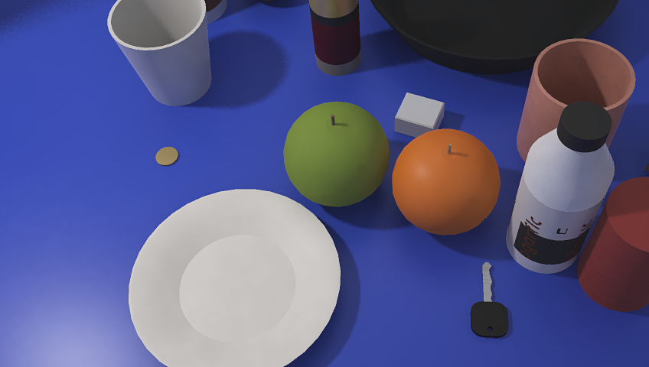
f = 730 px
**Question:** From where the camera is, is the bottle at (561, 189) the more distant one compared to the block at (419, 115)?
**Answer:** No

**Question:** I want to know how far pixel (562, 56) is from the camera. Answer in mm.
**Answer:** 577 millimetres

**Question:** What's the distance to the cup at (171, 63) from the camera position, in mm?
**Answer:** 615 millimetres

